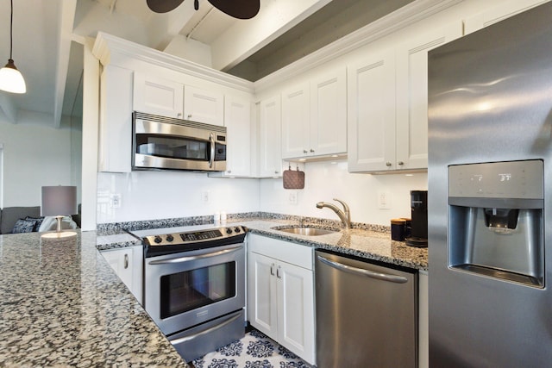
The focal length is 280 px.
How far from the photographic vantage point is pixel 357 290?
153 centimetres

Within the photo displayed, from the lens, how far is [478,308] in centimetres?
103

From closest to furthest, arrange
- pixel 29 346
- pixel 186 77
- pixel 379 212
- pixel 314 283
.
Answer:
pixel 29 346 < pixel 314 283 < pixel 379 212 < pixel 186 77

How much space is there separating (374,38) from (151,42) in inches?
82.5

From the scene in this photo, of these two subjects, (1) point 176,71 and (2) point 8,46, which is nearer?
(1) point 176,71

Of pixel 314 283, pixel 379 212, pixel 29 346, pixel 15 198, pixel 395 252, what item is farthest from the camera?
pixel 15 198

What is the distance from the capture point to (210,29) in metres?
2.86

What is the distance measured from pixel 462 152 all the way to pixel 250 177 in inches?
85.4

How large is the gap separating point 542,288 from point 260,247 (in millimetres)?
1700

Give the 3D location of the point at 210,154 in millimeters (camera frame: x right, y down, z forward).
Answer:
(-620, -275, 2598)

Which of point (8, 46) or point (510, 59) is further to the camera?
point (8, 46)

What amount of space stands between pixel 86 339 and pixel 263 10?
2514 millimetres

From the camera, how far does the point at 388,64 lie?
180cm

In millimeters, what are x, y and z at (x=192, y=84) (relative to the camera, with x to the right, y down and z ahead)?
(-791, -950, 2627)

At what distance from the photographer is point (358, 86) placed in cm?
197

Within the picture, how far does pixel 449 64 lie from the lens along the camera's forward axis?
1.14 metres

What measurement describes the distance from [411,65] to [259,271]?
1.83 metres

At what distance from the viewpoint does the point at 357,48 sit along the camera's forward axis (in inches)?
81.3

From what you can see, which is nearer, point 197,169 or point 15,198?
point 197,169

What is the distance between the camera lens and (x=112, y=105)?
218 cm

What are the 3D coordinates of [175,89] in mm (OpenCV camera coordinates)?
(-895, -845, 2463)

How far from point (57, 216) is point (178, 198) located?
1019 mm

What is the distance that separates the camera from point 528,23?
3.08ft
